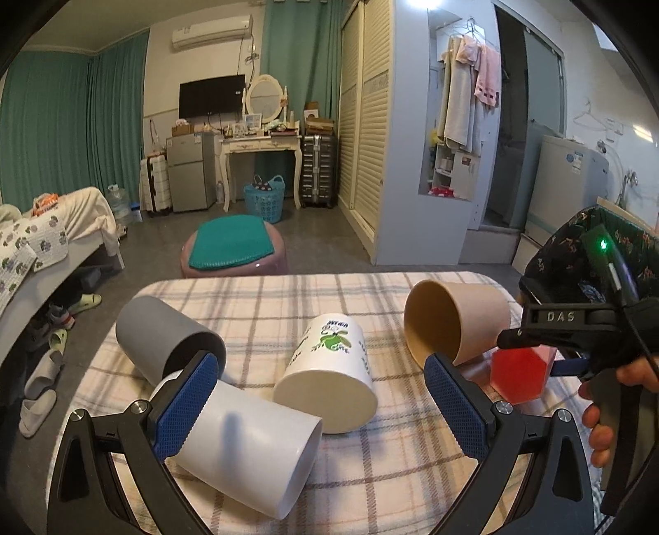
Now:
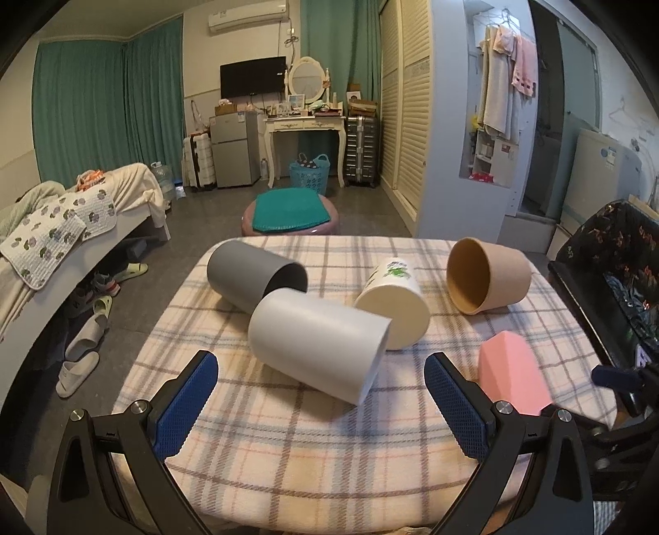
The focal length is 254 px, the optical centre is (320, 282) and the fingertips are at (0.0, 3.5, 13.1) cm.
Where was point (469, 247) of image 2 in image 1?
[432, 291]
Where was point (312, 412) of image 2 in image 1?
[235, 513]
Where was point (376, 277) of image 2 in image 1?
[303, 348]
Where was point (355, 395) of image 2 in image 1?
[274, 513]
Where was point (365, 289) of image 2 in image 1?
[289, 368]
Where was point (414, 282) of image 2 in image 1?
[356, 351]
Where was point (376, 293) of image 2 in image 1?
[299, 379]
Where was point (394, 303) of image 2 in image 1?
[327, 389]
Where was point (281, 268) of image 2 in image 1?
[186, 337]
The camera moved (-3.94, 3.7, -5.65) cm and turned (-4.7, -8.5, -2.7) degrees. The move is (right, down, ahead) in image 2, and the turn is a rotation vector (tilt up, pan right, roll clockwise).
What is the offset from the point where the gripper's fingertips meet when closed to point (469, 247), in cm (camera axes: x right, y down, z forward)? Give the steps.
In image 1: (432, 291)
Lens distortion: too large to triangulate
Depth by eye ≈ 26.3 cm
Right of the camera ≈ 17.8 cm
Down from the camera ≈ -4.1 cm
From the fingertips = (right, down, depth) − fingertips = (17.8, -4.1, 26.3) − (0.0, 3.5, 13.1) = (17.8, -7.6, 13.2) cm
Between the fingers? no
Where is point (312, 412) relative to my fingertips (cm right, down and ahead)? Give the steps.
In image 1: (235, 513)
Lens distortion: too large to triangulate
Depth by eye ≈ 18.4 cm
Right of the camera ≈ -0.6 cm
Down from the camera ≈ 10.5 cm
From the fingertips = (right, down, depth) − fingertips = (-0.6, 10.5, 18.4) − (0.0, 3.5, 13.1) = (-0.6, 7.0, 5.3) cm
Between the fingers? no
